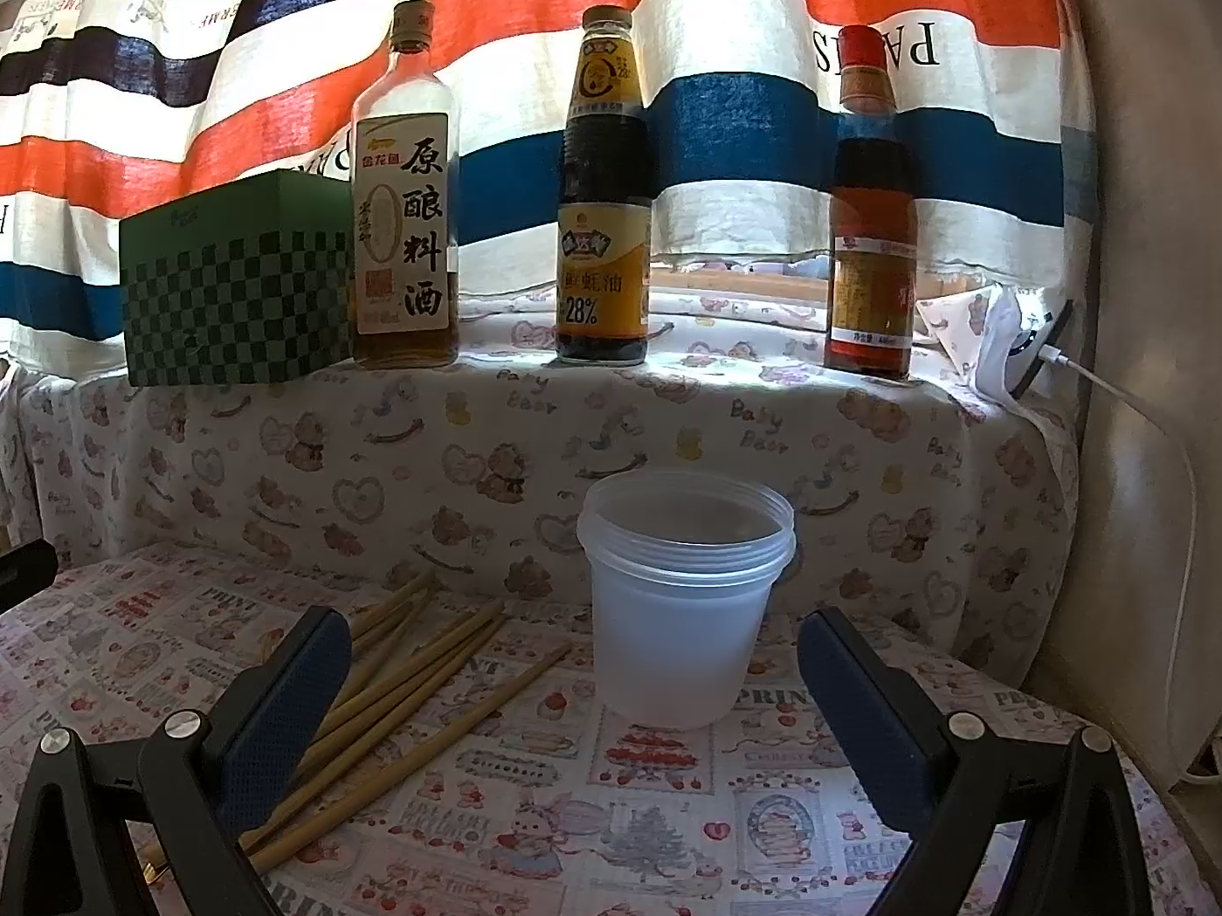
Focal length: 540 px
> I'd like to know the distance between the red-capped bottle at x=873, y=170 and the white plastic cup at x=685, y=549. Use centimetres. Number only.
28
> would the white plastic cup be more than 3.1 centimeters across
yep
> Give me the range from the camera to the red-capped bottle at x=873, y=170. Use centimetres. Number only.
27
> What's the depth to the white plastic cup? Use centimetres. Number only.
19
